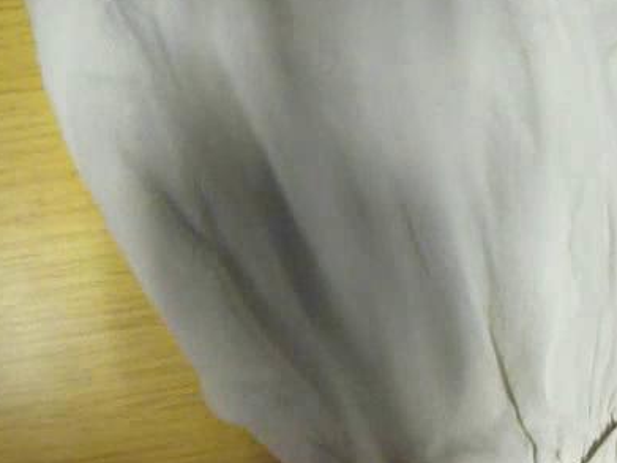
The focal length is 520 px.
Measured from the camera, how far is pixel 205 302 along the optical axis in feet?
0.368

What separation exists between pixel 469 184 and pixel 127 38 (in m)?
0.100

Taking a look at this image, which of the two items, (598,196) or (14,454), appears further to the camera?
(598,196)

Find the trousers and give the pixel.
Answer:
[358,98]

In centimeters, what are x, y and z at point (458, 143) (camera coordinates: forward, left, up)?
(13.5, -4.1, 2.9)

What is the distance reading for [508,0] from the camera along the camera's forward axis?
0.145 metres

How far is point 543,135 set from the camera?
0.148 m

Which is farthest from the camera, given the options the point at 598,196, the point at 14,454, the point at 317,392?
the point at 598,196

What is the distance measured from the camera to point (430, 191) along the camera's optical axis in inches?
5.13

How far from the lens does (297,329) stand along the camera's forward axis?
0.119 metres

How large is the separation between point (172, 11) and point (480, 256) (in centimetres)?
11.0

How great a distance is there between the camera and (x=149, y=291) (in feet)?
0.355

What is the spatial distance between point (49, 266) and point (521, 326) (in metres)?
0.130

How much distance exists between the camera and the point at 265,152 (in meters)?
0.117

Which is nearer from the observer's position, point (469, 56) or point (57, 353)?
point (57, 353)

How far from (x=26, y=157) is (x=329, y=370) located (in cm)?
9.3

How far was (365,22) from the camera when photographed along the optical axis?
12.7cm

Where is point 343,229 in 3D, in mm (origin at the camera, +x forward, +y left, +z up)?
(122, -8, 0)
